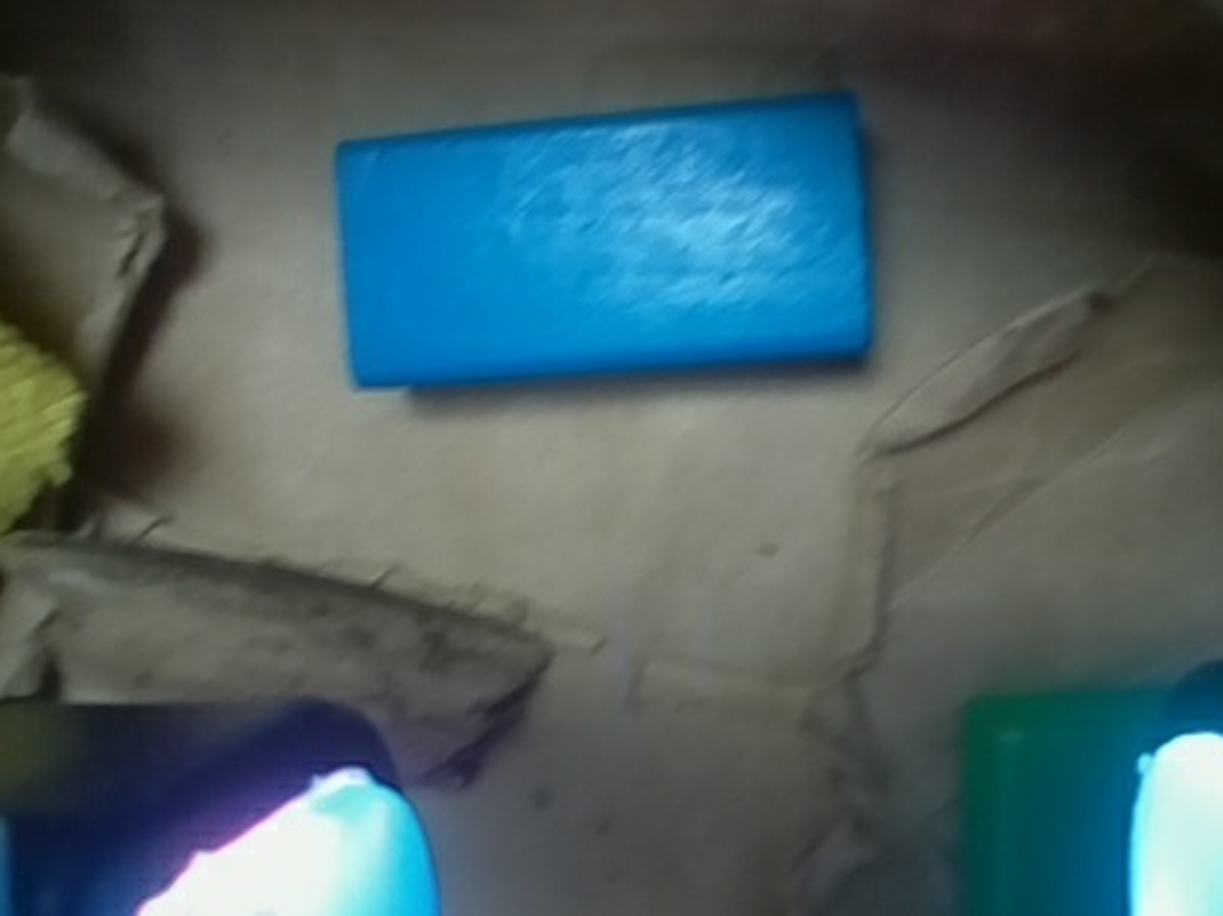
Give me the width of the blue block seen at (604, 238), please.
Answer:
2.9 centimeters
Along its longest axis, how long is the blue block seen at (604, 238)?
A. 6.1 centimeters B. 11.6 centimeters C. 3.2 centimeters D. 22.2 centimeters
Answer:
A. 6.1 centimeters
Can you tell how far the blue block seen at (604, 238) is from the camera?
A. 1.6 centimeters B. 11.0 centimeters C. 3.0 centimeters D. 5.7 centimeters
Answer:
B. 11.0 centimeters
